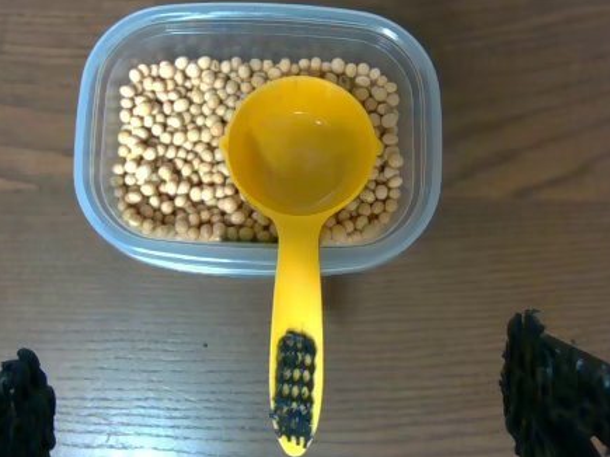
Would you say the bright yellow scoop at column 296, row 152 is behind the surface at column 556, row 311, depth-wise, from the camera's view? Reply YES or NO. NO.
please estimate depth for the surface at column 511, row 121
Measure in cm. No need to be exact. Somewhere near 29 cm.
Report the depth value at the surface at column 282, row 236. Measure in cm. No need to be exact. Estimated at 19 cm.
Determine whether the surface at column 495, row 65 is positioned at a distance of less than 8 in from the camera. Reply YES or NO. NO.
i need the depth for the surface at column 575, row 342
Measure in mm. Around 281 mm.
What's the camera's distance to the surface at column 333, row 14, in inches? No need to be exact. That's 8 in.
